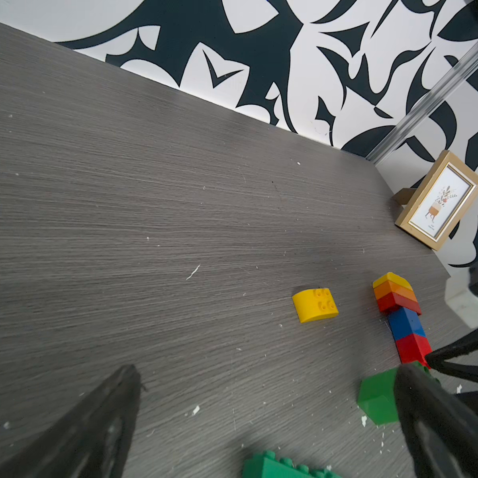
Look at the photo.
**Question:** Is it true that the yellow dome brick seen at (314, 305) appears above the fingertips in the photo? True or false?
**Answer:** true

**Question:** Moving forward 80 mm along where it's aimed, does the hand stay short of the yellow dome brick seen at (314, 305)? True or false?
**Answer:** true

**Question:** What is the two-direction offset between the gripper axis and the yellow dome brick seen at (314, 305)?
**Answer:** right 63 mm, then down 135 mm

